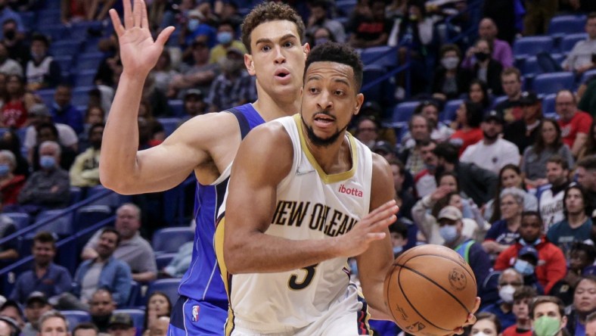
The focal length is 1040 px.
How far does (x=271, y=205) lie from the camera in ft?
14.0

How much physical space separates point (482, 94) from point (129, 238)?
4.55 metres

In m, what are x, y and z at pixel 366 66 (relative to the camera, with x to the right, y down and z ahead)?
(0.95, -1.40, 14.48)

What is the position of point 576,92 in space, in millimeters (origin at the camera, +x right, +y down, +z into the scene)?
(3350, -905, 12539)

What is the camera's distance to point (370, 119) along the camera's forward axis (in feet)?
41.1

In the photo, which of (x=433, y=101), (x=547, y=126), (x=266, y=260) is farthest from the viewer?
(x=433, y=101)

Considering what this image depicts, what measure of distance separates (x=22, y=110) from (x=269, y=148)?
11906 mm

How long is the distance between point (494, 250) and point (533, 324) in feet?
6.07

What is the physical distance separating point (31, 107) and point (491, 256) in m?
8.14

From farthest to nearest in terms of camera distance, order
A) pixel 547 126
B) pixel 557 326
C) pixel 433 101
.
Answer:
pixel 433 101 > pixel 547 126 > pixel 557 326

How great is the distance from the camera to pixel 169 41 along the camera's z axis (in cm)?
1758

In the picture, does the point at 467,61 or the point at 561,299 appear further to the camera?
the point at 467,61

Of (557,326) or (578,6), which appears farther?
(578,6)

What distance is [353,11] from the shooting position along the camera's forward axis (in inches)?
596

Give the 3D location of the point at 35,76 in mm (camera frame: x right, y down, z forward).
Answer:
(-4283, -1498, 17000)

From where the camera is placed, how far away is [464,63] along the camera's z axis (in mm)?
13695

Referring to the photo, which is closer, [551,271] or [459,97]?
[551,271]

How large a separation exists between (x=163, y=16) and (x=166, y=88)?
2557mm

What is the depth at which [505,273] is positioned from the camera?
9086 millimetres

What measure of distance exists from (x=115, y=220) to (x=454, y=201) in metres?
4.58

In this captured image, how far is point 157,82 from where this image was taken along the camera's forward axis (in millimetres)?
15438

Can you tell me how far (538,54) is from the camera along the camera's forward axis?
1345 centimetres

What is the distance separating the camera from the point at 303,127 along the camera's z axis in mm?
4418
